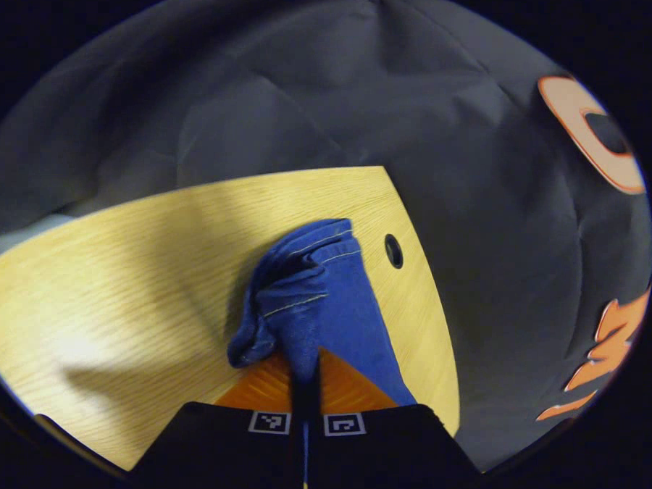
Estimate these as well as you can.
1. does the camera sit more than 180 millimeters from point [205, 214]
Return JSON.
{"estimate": false}
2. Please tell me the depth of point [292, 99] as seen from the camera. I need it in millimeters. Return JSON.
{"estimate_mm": 326}
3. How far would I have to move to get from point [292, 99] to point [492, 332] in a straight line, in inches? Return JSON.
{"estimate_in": 26.6}
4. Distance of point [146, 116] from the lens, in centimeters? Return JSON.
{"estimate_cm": 26.2}
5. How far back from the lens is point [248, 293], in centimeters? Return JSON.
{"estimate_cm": 12.3}
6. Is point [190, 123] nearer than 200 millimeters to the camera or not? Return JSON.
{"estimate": false}
